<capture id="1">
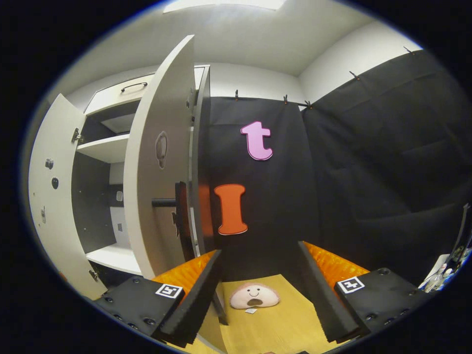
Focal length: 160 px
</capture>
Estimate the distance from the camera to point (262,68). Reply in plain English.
The scene depth at point (262,68) is 1.6m.
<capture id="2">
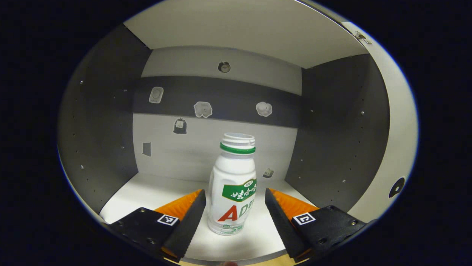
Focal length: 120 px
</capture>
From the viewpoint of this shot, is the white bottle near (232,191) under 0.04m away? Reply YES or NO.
NO
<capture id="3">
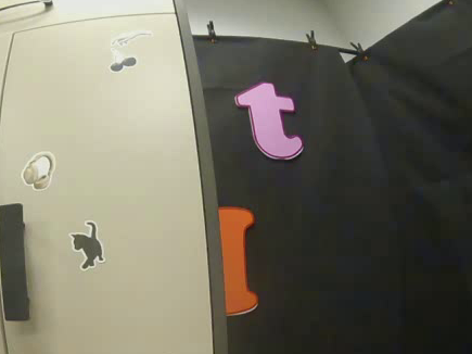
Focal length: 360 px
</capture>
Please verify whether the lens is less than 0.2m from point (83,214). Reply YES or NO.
NO
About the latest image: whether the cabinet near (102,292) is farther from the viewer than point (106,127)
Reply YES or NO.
NO
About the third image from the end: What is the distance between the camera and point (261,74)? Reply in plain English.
From the lens, point (261,74) is about 1.6m away.
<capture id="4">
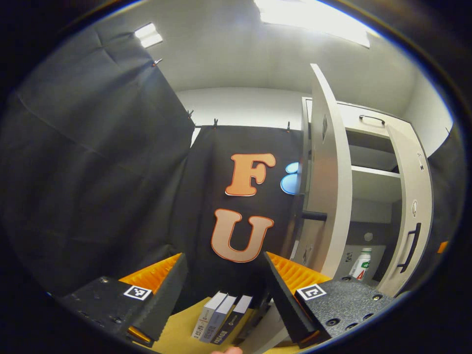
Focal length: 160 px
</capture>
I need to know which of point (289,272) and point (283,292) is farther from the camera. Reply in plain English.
Between point (289,272) and point (283,292), the greater distance from the camera belongs to point (289,272).
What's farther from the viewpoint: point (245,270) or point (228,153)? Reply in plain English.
Given point (245,270) and point (228,153), the farther one from the lens is point (228,153).
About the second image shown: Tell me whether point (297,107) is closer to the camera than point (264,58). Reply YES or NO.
NO
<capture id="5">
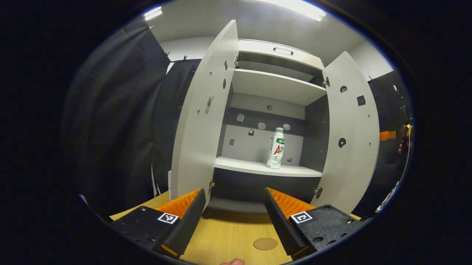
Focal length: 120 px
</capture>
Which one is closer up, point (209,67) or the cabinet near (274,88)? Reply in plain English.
Of the cabinet near (274,88) and point (209,67), the one nearer the lens is point (209,67).
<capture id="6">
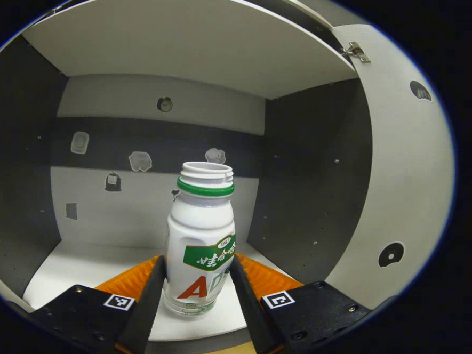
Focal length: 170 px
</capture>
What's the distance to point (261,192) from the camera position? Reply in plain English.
Point (261,192) has a depth from the camera of 0.4m.
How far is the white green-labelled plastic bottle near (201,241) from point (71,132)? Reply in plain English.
The white green-labelled plastic bottle near (201,241) and point (71,132) sit about 0.3m from each other.
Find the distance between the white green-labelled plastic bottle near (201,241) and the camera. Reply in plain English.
The white green-labelled plastic bottle near (201,241) sits 0.1m from the camera.
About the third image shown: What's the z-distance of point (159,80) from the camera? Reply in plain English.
In camera coordinates, point (159,80) has a depth of 0.5m.
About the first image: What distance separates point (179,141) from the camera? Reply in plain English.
Point (179,141) appears at a camera distance of 0.3m.
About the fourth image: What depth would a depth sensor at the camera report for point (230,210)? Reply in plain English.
As far as I can tell, point (230,210) is 0.8m from the camera.
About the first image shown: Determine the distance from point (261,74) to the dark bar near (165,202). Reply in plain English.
The distance from point (261,74) to the dark bar near (165,202) is 2.1m.
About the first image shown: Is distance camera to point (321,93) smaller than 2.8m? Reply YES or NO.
YES
